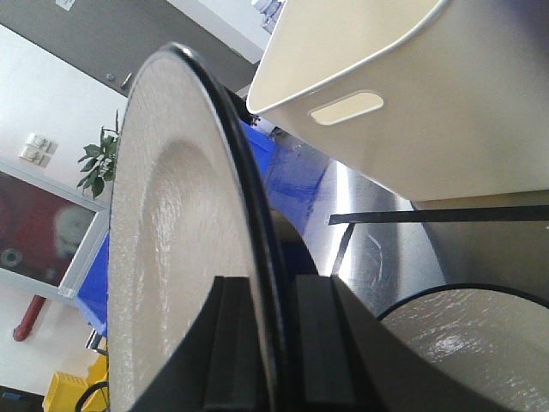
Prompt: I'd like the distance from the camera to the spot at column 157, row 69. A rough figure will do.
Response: Its depth is about 16 centimetres.

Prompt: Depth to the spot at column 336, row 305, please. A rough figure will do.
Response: Somewhere near 10 centimetres.

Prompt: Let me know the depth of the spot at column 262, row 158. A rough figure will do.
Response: Somewhere near 81 centimetres.

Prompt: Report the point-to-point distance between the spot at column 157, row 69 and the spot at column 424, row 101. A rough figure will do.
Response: I get 20 centimetres.

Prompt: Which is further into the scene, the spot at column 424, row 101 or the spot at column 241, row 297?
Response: The spot at column 424, row 101 is deeper.

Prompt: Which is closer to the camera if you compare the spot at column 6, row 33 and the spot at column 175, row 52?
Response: That would be the spot at column 175, row 52.

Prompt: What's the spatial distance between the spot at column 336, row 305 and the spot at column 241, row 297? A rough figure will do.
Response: approx 2 centimetres

